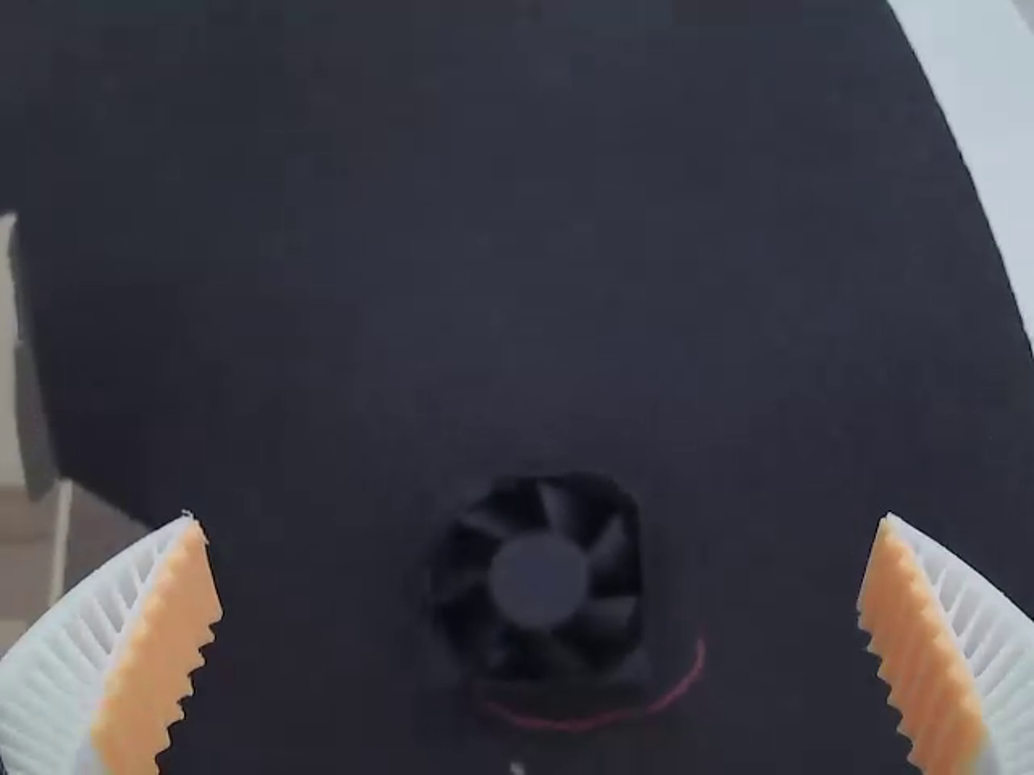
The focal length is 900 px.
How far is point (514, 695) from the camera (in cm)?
37.4
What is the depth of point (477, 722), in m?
0.38
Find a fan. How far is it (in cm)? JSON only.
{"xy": [543, 586], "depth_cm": 36.9}
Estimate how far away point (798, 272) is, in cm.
44.7
